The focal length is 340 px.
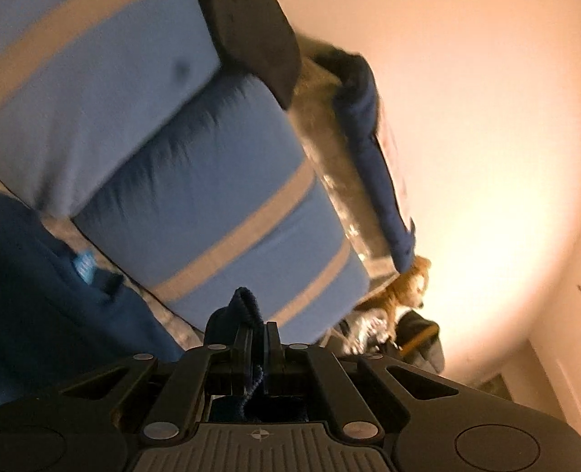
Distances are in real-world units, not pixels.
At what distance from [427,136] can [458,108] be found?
136 mm

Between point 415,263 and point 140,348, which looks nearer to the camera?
point 140,348

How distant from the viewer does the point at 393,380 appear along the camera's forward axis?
0.256ft

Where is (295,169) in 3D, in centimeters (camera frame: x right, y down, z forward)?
(0.9, -10.0, 50.3)

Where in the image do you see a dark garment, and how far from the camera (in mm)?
[258,24], 407 mm

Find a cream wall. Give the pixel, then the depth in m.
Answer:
[490,133], 0.945 m

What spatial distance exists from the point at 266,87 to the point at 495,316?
2.447m

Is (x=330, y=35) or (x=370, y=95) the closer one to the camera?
(x=370, y=95)

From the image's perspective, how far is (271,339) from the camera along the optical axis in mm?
111

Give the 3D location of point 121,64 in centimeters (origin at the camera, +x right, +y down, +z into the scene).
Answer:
(-17.3, -18.6, 29.1)

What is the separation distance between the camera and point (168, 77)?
344 millimetres

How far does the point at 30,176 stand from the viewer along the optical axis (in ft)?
0.960

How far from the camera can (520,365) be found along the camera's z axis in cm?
343.7

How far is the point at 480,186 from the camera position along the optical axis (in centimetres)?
110.0

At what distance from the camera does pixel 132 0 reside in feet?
0.839

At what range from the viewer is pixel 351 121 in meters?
0.530

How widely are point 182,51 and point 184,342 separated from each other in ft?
1.436

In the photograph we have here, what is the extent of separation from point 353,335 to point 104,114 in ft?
2.379
